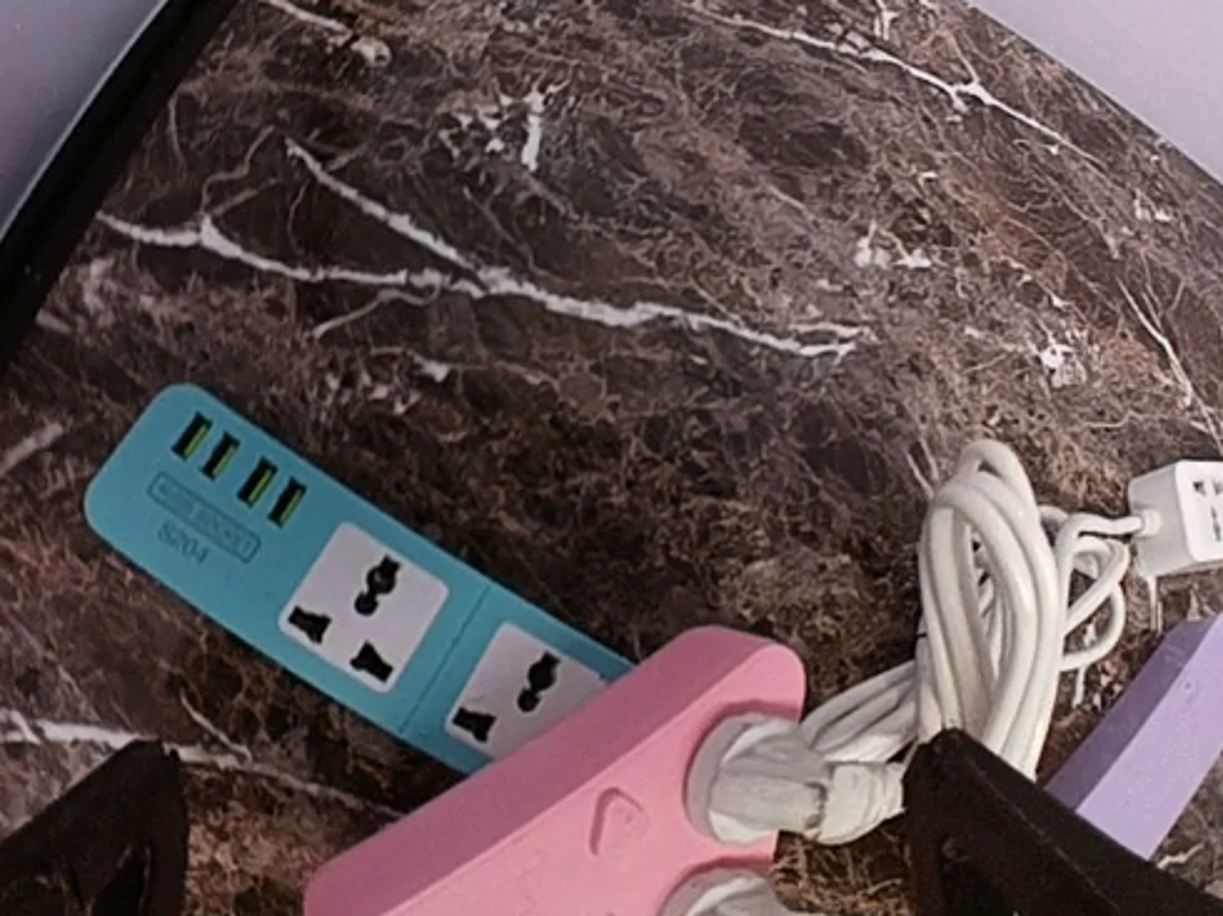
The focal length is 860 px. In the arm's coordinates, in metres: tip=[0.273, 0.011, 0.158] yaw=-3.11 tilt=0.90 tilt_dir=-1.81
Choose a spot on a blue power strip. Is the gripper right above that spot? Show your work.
Blue power strip: at (340, 592)
Spot straight below the gripper: (391, 750)
Gap right in the image ~ -0.018 m
Gap up in the image ~ 0.042 m
Image right, in the arm's axes = (cos(yaw), sin(yaw)) = (cos(-3.11), sin(-3.11)) = (-1.000, -0.032)
Image up, in the arm's axes = (-sin(yaw), cos(yaw)) = (0.032, -1.000)
Move = gap right * image right + gap up * image up = -0.018 * (-1.000, -0.032) + 0.042 * (0.032, -1.000) = (0.019, -0.041) m
Target = tip + move = (0.273, 0.011) + (0.019, -0.041) = (0.292, -0.030) m
Distance to move = sqrt(0.019**2 + (-0.041)**2) = 0.045 m
Lined up (within 0.02 m)? 0.045 >= 0.02, so no
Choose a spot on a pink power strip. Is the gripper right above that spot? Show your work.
Pink power strip: at (567, 842)
Spot straight below the gripper: (391, 750)
Gap right in the image ~ 0.029 m
Gap up in the image ~ -0.019 m
Image right, in the arm's axes = (cos(yaw), sin(yaw)) = (cos(-3.11), sin(-3.11)) = (-1.000, -0.032)
Image up, in the arm's axes = (-sin(yaw), cos(yaw)) = (0.032, -1.000)
Move = gap right * image right + gap up * image up = 0.029 * (-1.000, -0.032) + (-0.019) * (0.032, -1.000) = (-0.030, 0.018) m
Target = tip + move = (0.273, 0.011) + (-0.030, 0.018) = (0.243, 0.029) m
Distance to move = sqrt((-0.030)**2 + 0.018**2) = 0.035 m
Lined up (within 0.02 m)? 0.035 >= 0.02, so no
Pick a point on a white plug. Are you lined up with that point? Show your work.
White plug: at (1211, 515)
Spot straight below the gripper: (391, 750)
Gap right in the image ~ 0.363 m
Gap up in the image ~ 0.065 m
Image right, in the arm's axes = (cos(yaw), sin(yaw)) = (cos(-3.11), sin(-3.11)) = (-1.000, -0.032)
Image up, in the arm's axes = (-sin(yaw), cos(yaw)) = (0.032, -1.000)
Move = gap right * image right + gap up * image up = 0.363 * (-1.000, -0.032) + 0.065 * (0.032, -1.000) = (-0.361, -0.077) m
Target = tip + move = (0.273, 0.011) + (-0.361, -0.077) = (-0.088, -0.066) m
Distance to move = sqrt((-0.361)**2 + (-0.077)**2) = 0.369 m
Lined up (within 0.02 m)? 0.369 >= 0.02, so no
